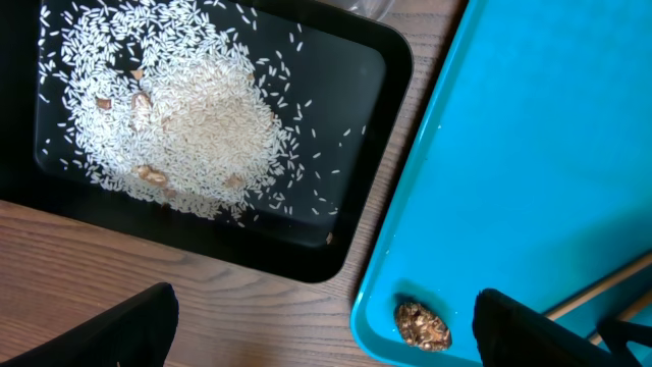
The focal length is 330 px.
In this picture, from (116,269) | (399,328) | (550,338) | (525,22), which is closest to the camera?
(550,338)

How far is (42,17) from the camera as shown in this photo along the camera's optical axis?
23.1 centimetres

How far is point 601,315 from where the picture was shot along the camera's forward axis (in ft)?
0.996

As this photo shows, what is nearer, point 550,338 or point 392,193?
point 550,338

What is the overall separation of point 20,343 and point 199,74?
32.3 centimetres

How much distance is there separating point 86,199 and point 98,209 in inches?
0.63

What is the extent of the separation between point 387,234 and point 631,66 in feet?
0.710

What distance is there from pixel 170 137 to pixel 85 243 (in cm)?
13.2

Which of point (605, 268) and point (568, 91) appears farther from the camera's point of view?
point (605, 268)

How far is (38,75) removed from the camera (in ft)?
0.796

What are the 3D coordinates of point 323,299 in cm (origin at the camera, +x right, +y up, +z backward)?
(-0.3, -10.5, -30.3)

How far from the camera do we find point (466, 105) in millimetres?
248

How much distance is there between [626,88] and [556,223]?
11.3 cm

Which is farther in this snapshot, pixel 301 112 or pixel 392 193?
pixel 392 193

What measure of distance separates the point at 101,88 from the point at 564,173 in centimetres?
36.5

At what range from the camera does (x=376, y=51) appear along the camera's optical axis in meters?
0.235

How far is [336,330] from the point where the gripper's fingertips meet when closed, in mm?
242

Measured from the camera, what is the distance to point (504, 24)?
0.231 meters

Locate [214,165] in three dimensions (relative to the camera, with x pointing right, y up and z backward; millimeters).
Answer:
(-89, 15, -260)

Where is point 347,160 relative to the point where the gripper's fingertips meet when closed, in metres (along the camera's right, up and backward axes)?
(0.017, 0.052, -0.165)

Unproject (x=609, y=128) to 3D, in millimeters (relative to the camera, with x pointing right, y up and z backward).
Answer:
(218, 42, -252)

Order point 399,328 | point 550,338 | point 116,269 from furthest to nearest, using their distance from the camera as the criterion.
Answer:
point 116,269 > point 399,328 > point 550,338

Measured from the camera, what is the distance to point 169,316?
91 mm

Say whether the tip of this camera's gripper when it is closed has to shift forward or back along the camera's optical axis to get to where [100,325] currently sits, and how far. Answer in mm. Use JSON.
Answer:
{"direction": "back", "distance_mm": 29}

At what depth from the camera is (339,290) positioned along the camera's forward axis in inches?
11.79

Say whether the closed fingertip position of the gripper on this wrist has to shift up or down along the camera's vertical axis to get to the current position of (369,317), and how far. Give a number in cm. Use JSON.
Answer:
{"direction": "down", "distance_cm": 8.9}

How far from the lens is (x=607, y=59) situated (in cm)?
23.7
